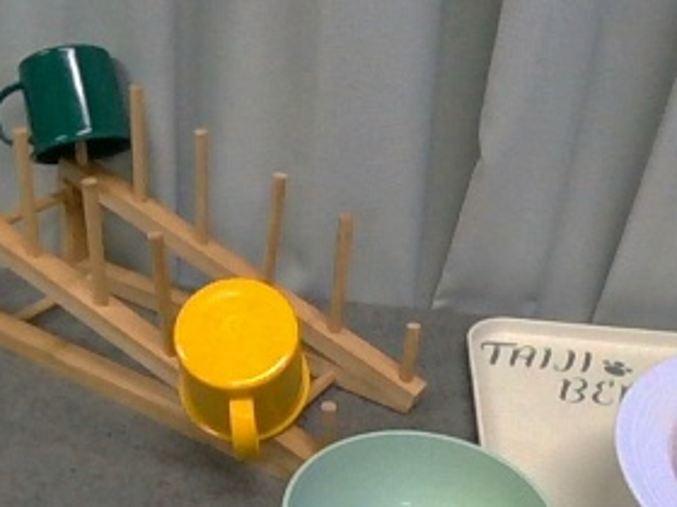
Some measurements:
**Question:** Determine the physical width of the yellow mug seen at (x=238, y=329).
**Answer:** Roughly 6.8 cm

